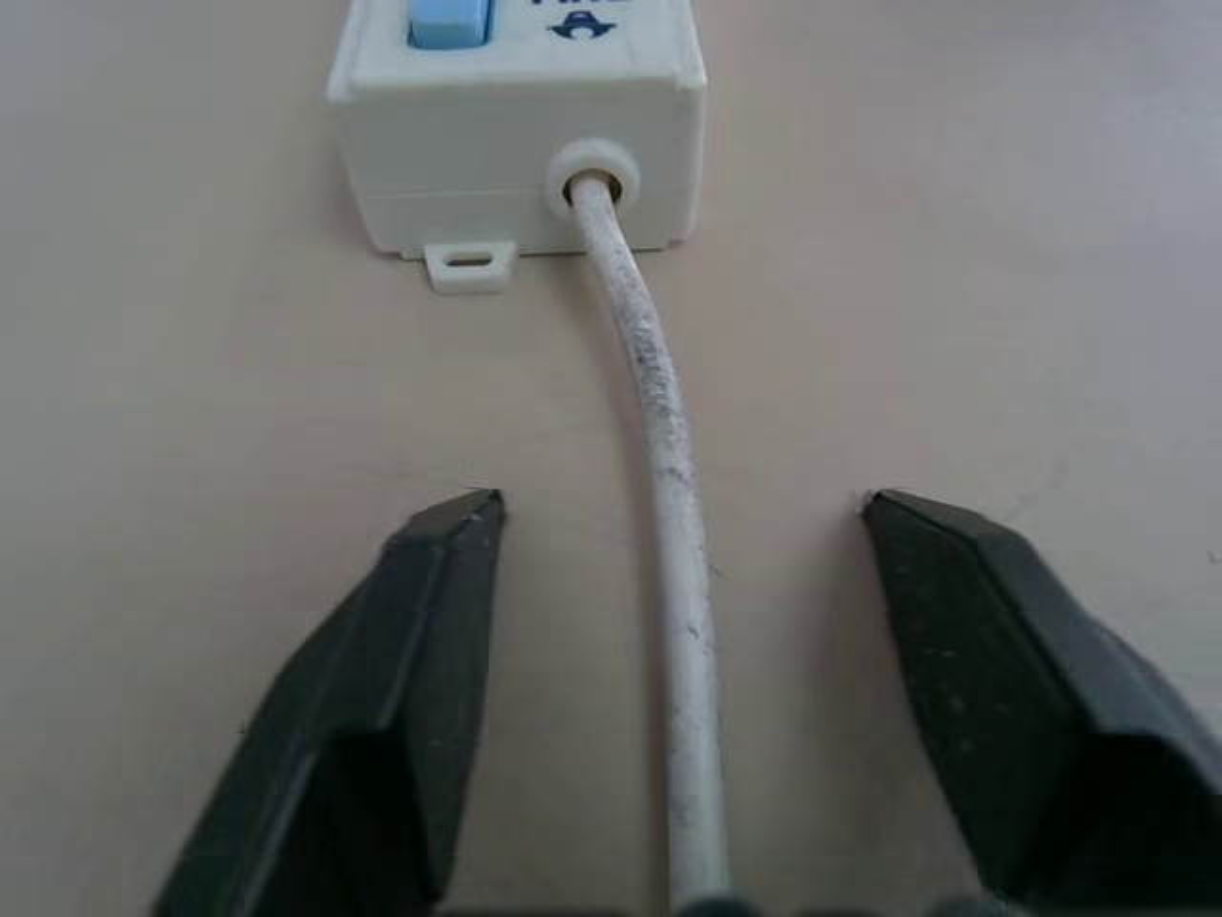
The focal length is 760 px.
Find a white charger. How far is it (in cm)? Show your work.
Location: (468, 104)
Opposite edges: (342, 146), (701, 146)
Span in the image = 701 - 342 = 359 px
True span ~ 5.3 cm
Depth = focal length * true span / span in the image = 760 * 5.3 / 359 = 11.2 cm
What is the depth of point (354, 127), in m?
0.109
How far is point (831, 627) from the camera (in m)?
0.093
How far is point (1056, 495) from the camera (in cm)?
10.4
